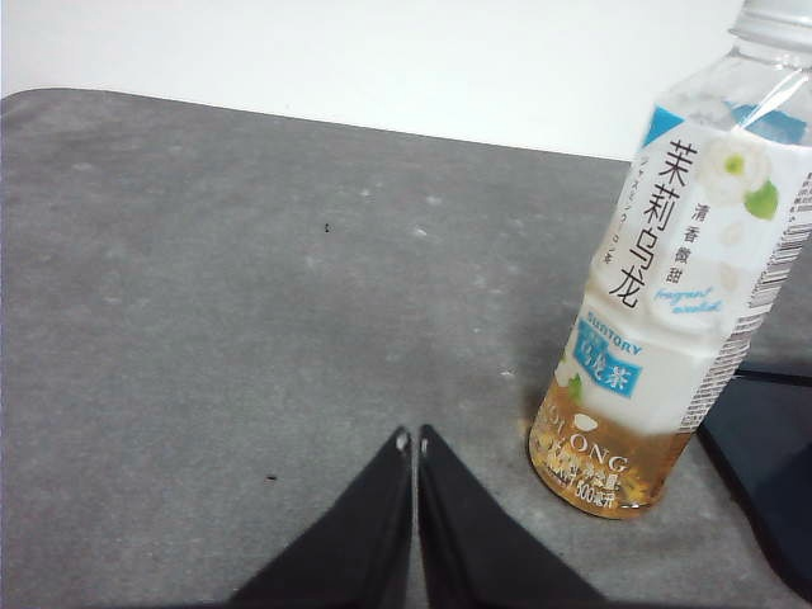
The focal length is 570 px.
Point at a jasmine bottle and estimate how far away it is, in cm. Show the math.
Position in the image: (673, 281)
Endpoints: (610, 221), (779, 290)
Apparent size = sqrt((779 - 610)^2 + (290 - 221)^2) = 183 px
True size ≈ 5.9 cm
Depth = focal length * true size / apparent size = 570 * 5.9 / 183 = 18.4 cm
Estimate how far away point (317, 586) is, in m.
0.069
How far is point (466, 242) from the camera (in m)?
0.475
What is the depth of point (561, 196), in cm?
59.3
